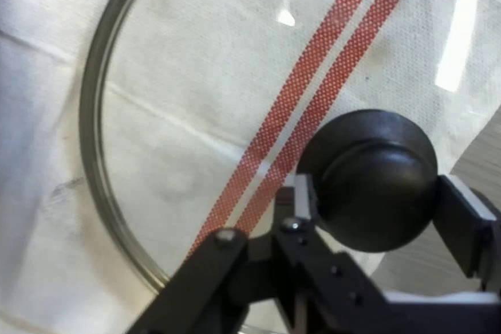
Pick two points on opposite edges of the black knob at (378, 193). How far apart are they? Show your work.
Actual size ≈ 5.6 cm
Opposite edges: (347, 113), (400, 247)
Apparent size = √((400 − 347)² + (247 − 113)²) = 144 px
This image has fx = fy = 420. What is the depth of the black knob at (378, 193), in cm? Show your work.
Depth = focal length × actual size / apparent size = 420 × 5.6 / 144 = 16.3 cm
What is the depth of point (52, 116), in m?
0.20
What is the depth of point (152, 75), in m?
0.20
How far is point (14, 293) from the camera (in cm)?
23.7
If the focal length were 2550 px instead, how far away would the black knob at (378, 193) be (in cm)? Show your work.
Depth = focal length × actual size / apparent size = 2550 × 5.6 / 144 = 99.2 cm
